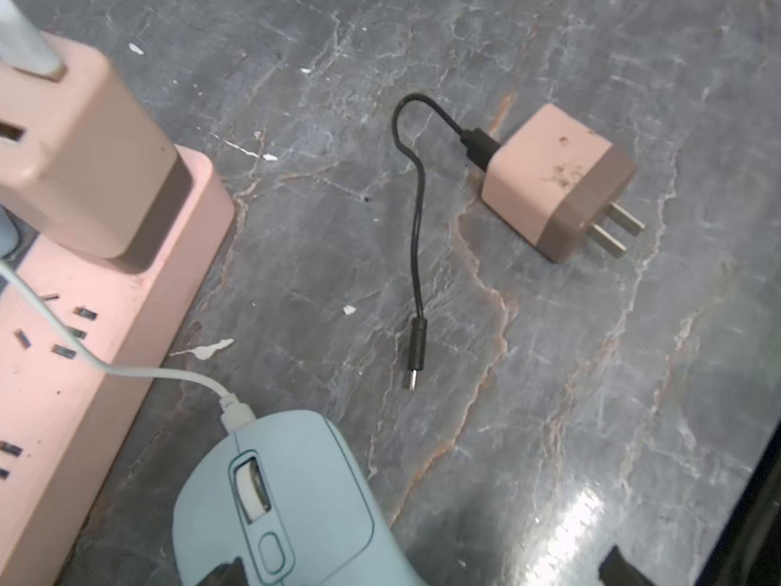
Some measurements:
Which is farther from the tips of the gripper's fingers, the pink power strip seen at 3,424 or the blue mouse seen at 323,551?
The pink power strip.
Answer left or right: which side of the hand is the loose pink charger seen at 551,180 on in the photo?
Right.
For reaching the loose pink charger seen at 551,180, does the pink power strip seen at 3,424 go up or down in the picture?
Up.
